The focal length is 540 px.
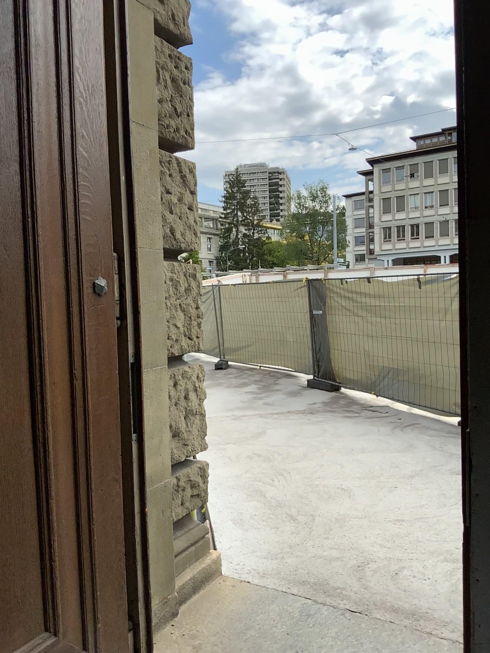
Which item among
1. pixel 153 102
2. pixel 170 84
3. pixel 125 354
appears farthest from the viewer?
pixel 170 84

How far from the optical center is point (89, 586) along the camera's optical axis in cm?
173

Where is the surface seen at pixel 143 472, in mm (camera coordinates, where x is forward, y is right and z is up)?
(2033, -385, -551)

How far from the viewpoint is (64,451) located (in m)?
1.63

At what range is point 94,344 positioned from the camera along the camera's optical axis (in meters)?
1.75

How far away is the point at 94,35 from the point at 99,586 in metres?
1.79

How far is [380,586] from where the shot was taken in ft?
8.75

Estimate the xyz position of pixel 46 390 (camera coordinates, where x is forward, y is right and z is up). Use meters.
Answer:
(1.56, -0.57, -0.19)

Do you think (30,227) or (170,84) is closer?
(30,227)

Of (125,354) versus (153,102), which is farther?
(153,102)

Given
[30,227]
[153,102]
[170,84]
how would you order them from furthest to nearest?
[170,84] > [153,102] > [30,227]

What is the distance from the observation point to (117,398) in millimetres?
1857

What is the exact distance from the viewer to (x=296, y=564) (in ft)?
9.66

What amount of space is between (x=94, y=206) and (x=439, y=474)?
149 inches

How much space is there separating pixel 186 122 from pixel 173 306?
2.92 ft

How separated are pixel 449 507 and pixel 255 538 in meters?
1.40

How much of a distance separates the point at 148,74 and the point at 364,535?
2.80 m

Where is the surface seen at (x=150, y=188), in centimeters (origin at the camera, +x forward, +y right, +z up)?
(233, -41, 58)

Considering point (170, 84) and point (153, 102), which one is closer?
point (153, 102)

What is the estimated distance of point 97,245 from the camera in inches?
69.3

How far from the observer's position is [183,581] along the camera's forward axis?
2592 millimetres

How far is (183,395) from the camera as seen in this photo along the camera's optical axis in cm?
264

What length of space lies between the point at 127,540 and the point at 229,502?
2133 millimetres
